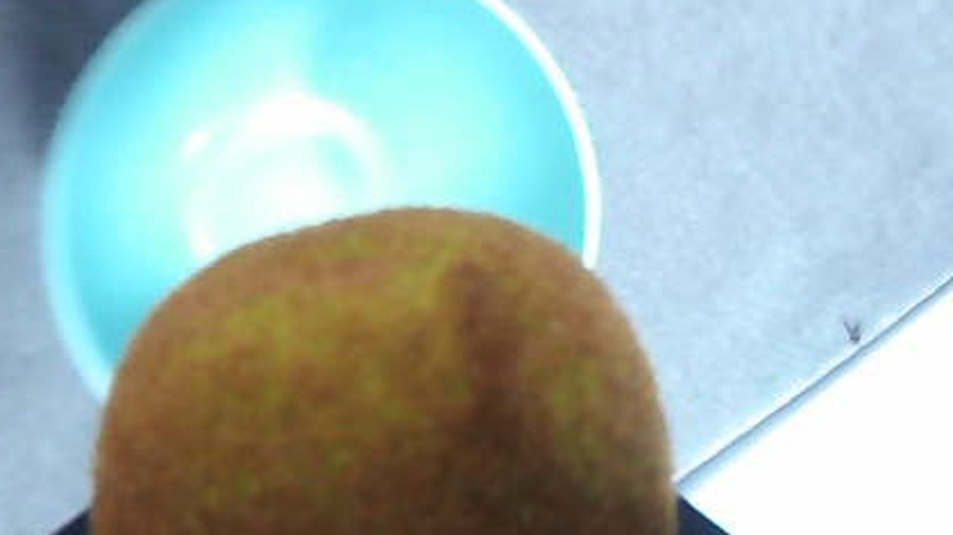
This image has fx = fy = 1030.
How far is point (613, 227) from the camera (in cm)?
29.8
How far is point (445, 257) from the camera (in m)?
0.089
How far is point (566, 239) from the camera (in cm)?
25.0
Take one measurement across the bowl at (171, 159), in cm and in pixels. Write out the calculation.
Physical size ≈ 12.0 cm
Edges: (41, 210), (558, 72)
Apparent size = √((558 - 41)² + (210 - 72)²) = 535 px
